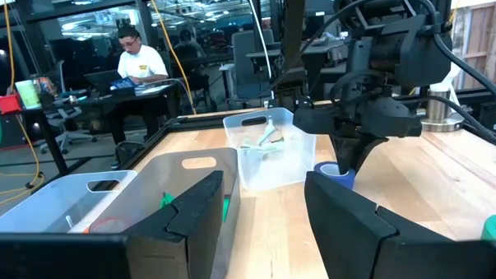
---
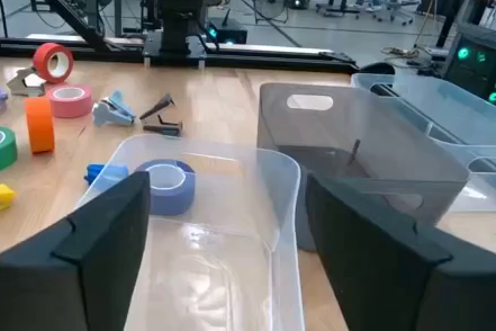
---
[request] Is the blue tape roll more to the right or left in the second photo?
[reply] Left.
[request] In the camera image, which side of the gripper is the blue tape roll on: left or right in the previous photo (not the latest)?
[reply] Right.
